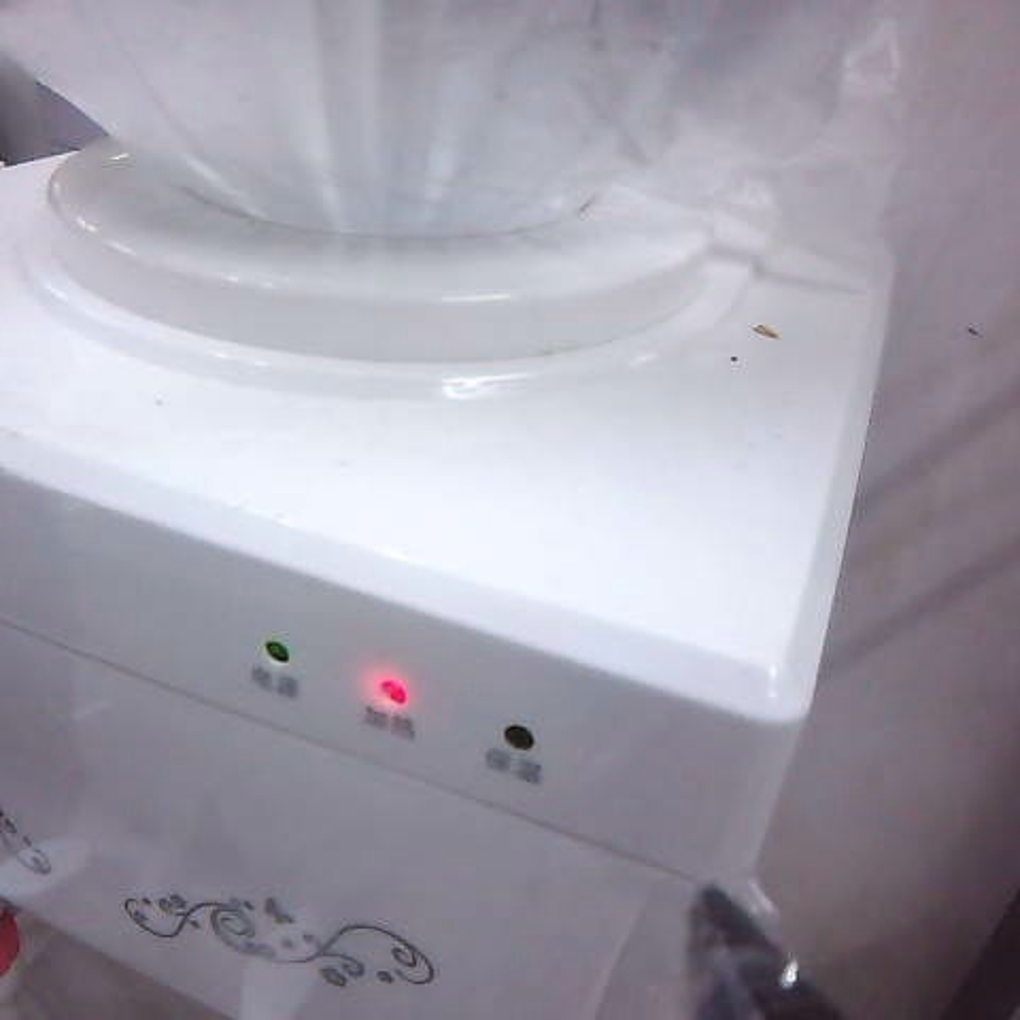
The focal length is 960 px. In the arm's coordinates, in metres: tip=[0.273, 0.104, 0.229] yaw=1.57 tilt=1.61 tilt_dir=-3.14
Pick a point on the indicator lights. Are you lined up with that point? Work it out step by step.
Indicator lights: at (389, 691)
Spot straight below the gripper: (334, 995)
Error right in the picture ≈ 0.003 m
Error up in the picture ≈ 0.069 m
Picture right, in the arm's axes = (cos(yaw), sin(yaw)) = (cos(1.57), sin(1.57)) = (0.001, 1.000)
Picture up, in the arm's axes = (-sin(yaw), cos(yaw)) = (-1.000, 0.001)
Move = error right × picture right + error up × picture up = 0.003 × (0.001, 1.000) + 0.069 × (-1.000, 0.001) = (-0.069, 0.003) m
New position = tip + move = (0.273, 0.104) + (-0.069, 0.003) = (0.204, 0.107) m
Length of the move = √((-0.069)² + 0.003²) = 0.069 m
Lined up (within 0.02 m)? 0.069 ≥ 0.02, so no
